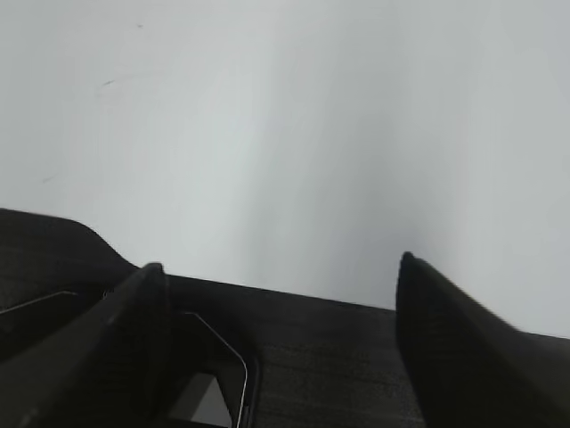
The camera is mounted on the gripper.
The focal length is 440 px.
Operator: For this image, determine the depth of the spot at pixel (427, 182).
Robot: approx. 29 cm
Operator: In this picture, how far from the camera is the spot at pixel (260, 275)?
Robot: approx. 28 cm
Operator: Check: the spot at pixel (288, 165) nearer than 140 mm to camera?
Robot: no
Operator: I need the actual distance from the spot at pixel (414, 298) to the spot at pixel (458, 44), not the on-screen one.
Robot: approx. 25 cm
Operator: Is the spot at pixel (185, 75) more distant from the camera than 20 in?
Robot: no
